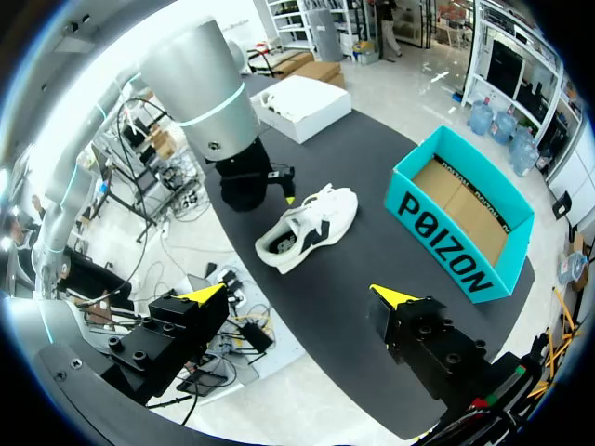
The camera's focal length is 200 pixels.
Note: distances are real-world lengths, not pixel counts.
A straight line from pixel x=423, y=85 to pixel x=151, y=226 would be 4.1 m long.
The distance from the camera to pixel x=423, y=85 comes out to 1.9 m.
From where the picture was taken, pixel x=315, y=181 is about 0.6 m away.
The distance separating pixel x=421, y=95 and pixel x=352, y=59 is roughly 1.5 m.
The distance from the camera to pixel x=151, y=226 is 1.8 m.
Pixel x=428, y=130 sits 1.6 m from the camera.
